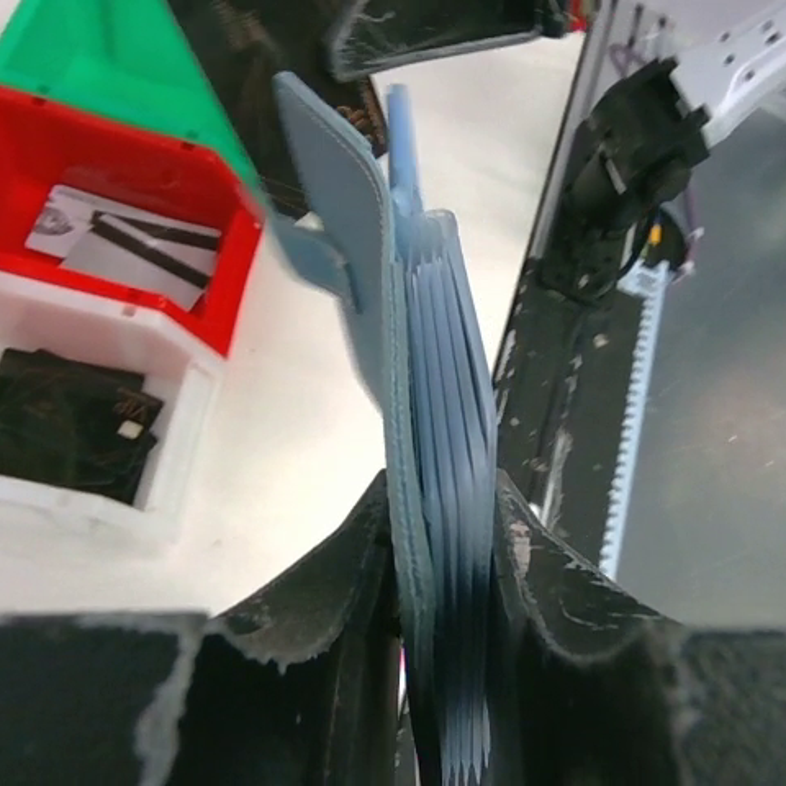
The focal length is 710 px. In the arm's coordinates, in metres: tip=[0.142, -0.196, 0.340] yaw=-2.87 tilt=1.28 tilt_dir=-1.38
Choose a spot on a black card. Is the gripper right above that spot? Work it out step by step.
Black card: pixel (256, 40)
Going straight down, the gripper lands at: (443, 483)
Offset right in the image: about -0.051 m
Offset up in the image: about 0.136 m
Image right, in the arm's axes = (cos(yaw), sin(yaw)) = (cos(-2.87), sin(-2.87)) = (-0.963, -0.268)
Image up, in the arm's axes = (-sin(yaw), cos(yaw)) = (0.268, -0.963)
Move = offset right * image right + offset up * image up = -0.051 * (-0.963, -0.268) + 0.136 * (0.268, -0.963) = (0.086, -0.117) m
Goal = tip + move = (0.142, -0.196) + (0.086, -0.117) = (0.228, -0.313) m
Length of the move = sqrt(0.086^2 + (-0.117)^2) = 0.145 m
Lined up (within 0.02 m)? 0.145 >= 0.02, so no
